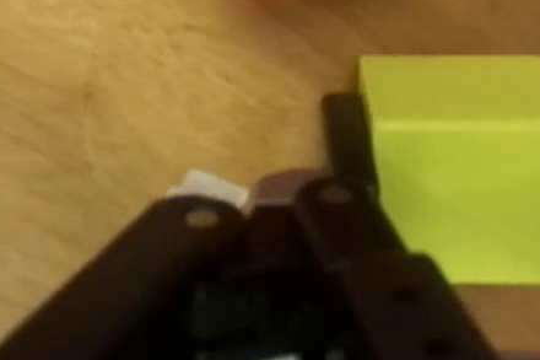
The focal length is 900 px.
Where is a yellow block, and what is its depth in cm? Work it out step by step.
Position in the image: (480, 204)
Edges: (471, 55), (471, 285)
Apparent size = 285 − 55 = 230 px
Physical size ≈ 4.1 cm
Distance from the camera = focal length × physical size / apparent size = 900 × 4.1 / 230 = 16.0 cm
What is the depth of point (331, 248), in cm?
11.0
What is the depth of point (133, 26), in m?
0.17
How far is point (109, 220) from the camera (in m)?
0.17
